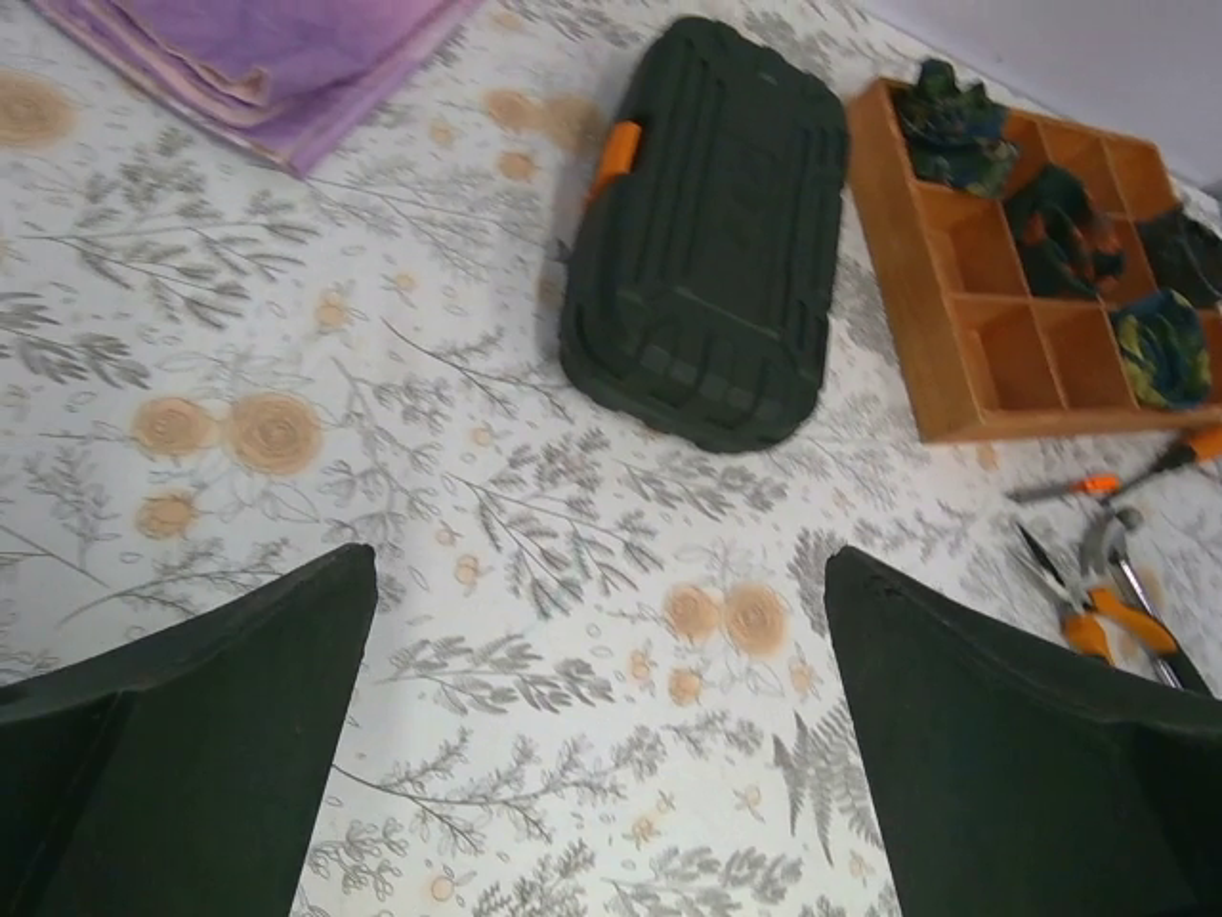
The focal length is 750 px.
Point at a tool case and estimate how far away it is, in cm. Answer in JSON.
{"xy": [701, 266], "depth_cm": 37.3}
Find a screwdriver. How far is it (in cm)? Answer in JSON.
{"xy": [1186, 449], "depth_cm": 60.8}
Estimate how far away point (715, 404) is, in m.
0.365
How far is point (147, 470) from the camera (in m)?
0.306
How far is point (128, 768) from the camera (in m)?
0.074
